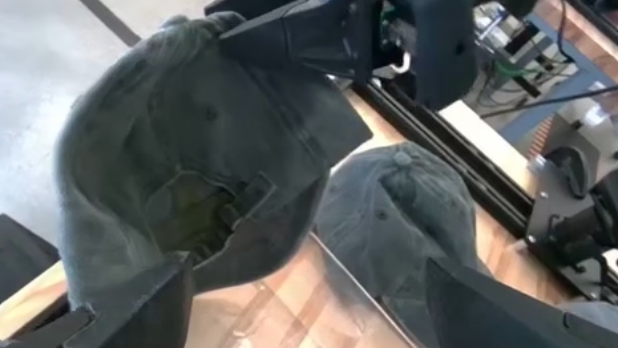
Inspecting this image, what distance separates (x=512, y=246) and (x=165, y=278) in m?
0.590

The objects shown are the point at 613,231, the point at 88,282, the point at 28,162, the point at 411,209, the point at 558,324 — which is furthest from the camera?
the point at 28,162

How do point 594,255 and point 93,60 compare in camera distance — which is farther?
point 93,60

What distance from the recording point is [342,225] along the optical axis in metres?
0.401

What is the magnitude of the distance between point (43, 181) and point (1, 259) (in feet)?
2.212

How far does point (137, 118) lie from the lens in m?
0.225

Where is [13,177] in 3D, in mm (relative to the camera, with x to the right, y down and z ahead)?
(-829, 8, 1150)

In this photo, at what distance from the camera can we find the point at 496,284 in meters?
0.087

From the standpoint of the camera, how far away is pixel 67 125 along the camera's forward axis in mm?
163

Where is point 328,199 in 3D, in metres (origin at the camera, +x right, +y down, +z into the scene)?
(0.019, 0.026, 0.425)

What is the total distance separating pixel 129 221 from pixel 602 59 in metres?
1.519

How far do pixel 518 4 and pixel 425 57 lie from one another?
134 mm

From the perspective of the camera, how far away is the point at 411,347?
422 mm

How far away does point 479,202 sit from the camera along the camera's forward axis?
1.985ft

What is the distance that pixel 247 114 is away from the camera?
27.1cm

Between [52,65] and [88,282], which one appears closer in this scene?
[88,282]

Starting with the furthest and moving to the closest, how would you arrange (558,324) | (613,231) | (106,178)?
(613,231) → (106,178) → (558,324)

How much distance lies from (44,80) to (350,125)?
143.4cm

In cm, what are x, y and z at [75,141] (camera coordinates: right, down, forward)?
(-9.4, -1.3, 16.7)

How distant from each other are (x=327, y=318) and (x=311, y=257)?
0.061 m

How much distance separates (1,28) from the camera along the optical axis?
1394mm

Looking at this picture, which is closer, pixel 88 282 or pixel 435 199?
pixel 88 282

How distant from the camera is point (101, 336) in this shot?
0.061 meters
